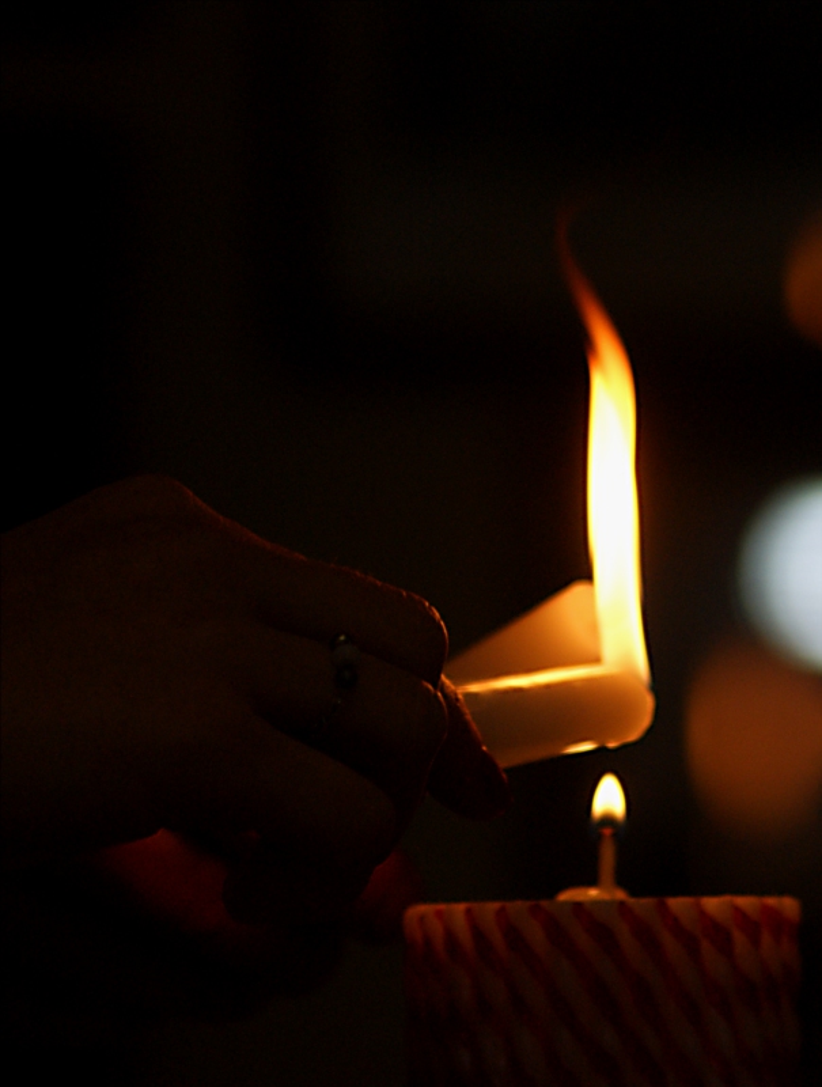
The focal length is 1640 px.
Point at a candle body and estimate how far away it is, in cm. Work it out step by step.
Location: (549, 685)
Opposite edges: (449, 671), (652, 696)
Span in pixels = sqrt((652 - 449)^2 + (696 - 671)^2) = 205 px
Actual span: about 4.1 cm
Distance = focal length * actual span / span in pixels = 1640 * 4.1 / 205 = 32.8 cm
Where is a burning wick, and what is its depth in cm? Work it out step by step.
Location: (608, 841)
Opposite edges: (595, 897), (614, 775)
Span in pixels = sqrt((614 - 595)^2 + (897 - 775)^2) = 123 px
Actual span: about 2.5 cm
Distance = focal length * actual span / span in pixels = 1640 * 2.5 / 123 = 33.3 cm
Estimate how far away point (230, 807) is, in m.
0.299
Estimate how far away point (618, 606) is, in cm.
34.2
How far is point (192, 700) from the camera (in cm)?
29.5
